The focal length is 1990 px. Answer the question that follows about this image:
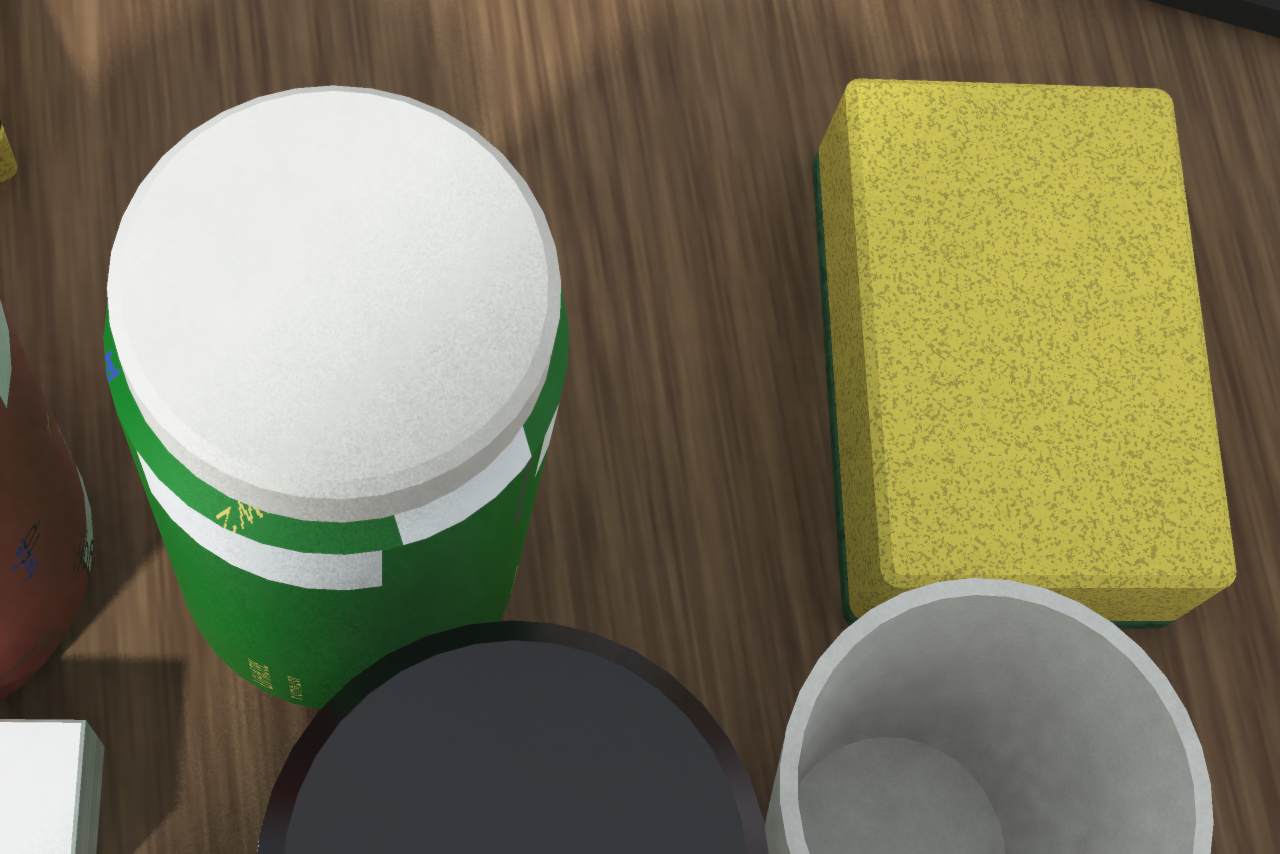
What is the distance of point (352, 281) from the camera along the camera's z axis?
0.911ft

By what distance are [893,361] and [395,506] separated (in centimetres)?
14.8

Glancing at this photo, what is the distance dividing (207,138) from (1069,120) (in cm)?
20.6

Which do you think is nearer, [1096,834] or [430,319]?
[430,319]

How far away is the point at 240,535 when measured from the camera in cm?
28.4

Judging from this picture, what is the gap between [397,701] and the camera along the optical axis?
28.8cm

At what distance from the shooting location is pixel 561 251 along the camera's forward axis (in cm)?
43.6

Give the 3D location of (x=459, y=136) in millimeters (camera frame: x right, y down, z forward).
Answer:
(-26, -42, 287)

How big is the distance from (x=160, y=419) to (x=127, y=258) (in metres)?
0.024

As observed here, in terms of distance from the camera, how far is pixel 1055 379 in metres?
0.399

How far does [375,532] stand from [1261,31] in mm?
287

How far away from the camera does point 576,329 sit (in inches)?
16.93

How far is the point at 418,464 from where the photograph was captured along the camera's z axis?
270 millimetres

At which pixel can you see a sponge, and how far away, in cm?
(1017, 348), 40.1 cm

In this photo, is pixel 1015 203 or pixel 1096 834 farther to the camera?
pixel 1015 203

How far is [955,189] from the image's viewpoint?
1.348 ft

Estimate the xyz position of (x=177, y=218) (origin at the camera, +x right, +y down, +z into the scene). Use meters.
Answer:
(-0.064, -0.029, 0.278)

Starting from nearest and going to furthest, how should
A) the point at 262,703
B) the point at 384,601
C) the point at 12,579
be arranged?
the point at 384,601 → the point at 12,579 → the point at 262,703
